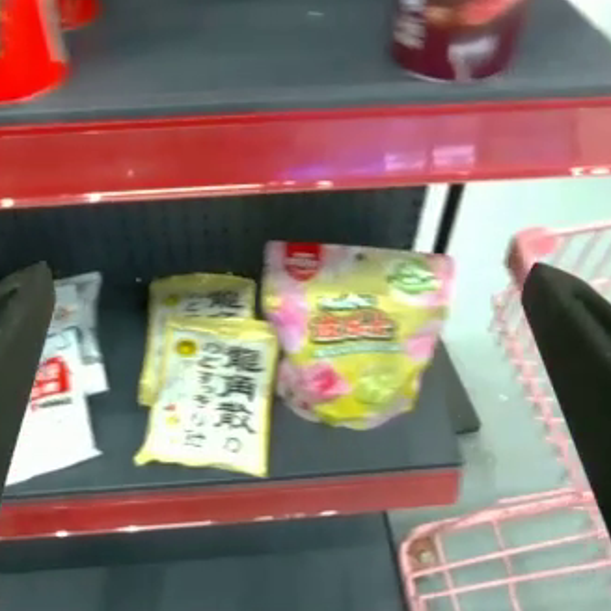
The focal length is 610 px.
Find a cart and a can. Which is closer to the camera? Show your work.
Cart: pixel (503, 574), depth ≈ 101.8 cm
Can: pixel (461, 6), depth ≈ 29.3 cm
Comparison: 29.3 < 101.8
Answer: can
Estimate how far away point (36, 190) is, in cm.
31.6
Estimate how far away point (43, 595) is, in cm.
93.5
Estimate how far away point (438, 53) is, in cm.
31.1
